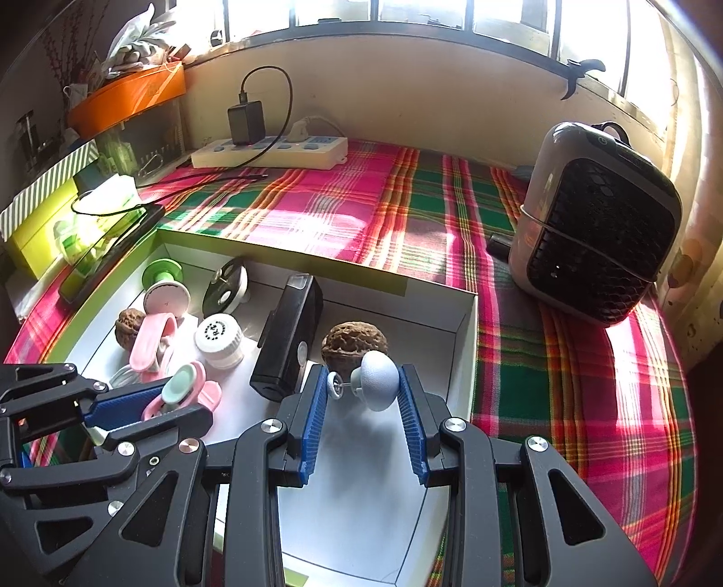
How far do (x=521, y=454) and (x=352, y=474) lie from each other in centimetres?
7.5

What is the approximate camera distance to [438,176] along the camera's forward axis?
0.318 m

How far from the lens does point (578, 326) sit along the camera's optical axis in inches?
6.38

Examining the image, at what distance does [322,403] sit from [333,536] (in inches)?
2.48

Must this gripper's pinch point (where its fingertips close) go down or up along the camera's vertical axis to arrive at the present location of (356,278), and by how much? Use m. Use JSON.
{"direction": "up", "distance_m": 0.049}

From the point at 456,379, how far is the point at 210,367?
133 mm

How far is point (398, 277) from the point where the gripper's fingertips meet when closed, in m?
0.054

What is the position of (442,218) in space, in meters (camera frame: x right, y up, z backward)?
(0.079, 0.079, -0.247)

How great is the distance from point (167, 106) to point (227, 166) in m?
0.238

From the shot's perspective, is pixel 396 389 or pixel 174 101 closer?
pixel 396 389

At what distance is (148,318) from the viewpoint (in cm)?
13.4

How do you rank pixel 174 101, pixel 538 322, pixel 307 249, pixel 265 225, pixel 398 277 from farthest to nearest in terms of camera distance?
1. pixel 174 101
2. pixel 265 225
3. pixel 307 249
4. pixel 538 322
5. pixel 398 277

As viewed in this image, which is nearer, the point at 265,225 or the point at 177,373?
the point at 177,373

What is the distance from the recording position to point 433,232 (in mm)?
225

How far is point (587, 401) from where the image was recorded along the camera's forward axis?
12.4cm

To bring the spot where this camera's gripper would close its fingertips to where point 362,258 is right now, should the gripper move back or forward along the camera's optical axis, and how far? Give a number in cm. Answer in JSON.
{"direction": "forward", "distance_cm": 7.3}

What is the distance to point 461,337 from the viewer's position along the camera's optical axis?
0.139 meters

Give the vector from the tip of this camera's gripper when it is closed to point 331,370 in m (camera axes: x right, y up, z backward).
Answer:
(-0.014, 0.003, -0.001)

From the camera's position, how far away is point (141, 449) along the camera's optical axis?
0.069 metres

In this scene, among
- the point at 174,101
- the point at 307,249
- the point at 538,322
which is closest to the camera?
the point at 538,322

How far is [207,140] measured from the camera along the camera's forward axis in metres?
0.438

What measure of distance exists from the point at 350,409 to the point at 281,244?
0.142m

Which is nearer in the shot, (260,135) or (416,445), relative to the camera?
(416,445)

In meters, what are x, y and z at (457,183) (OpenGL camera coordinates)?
(0.122, 0.147, -0.307)

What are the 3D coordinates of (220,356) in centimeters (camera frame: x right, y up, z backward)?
(-7.2, -2.8, -13.0)

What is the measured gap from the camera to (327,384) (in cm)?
11.5

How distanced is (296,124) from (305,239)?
22.6 centimetres
